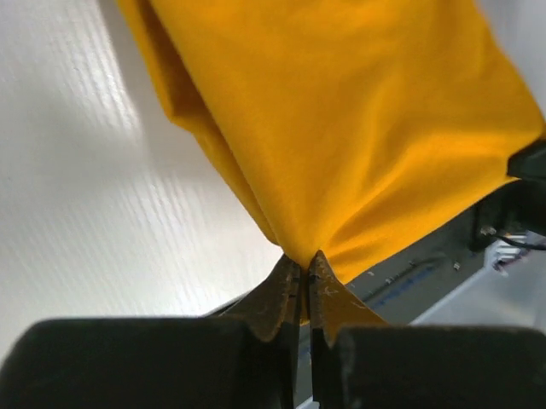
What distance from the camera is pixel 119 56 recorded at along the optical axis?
172 mm

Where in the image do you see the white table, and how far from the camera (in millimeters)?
(73, 171), 178 millimeters

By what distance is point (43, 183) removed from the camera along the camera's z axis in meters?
0.174

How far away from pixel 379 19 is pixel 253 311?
198mm

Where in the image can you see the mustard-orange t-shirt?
[346, 128]

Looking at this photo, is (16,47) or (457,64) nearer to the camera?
(16,47)

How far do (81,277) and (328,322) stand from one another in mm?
164

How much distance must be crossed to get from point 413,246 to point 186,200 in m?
0.228

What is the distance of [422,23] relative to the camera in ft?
0.741

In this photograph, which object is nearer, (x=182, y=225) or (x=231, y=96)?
(x=231, y=96)

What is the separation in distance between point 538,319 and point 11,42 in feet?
2.735

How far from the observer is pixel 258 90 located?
17.0 cm

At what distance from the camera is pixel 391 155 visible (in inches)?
7.53

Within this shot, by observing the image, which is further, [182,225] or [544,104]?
[544,104]

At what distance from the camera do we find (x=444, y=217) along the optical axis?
20.5 centimetres

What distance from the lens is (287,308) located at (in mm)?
85

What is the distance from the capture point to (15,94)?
0.520 ft

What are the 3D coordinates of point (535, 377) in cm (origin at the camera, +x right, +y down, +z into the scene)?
(2.2, 1.5, 2.8)

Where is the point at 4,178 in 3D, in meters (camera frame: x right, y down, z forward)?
(-0.113, -0.011, 0.166)
